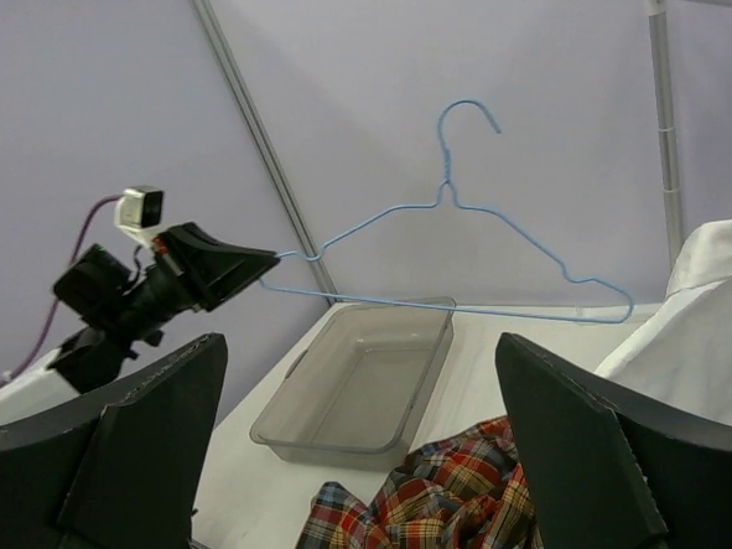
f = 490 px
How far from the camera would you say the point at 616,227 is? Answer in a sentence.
Seen from the camera, the point at 616,227 lies at a depth of 35.4 inches.
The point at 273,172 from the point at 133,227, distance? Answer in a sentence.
Going straight from the point at 273,172 to the point at 133,227 covers 30.2 inches.
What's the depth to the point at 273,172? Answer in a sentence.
From the look of it, the point at 273,172 is 49.5 inches from the camera.
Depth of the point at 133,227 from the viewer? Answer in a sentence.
The depth of the point at 133,227 is 20.5 inches.
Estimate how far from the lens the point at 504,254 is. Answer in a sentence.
In this image, the depth of the point at 504,254 is roughly 41.7 inches.
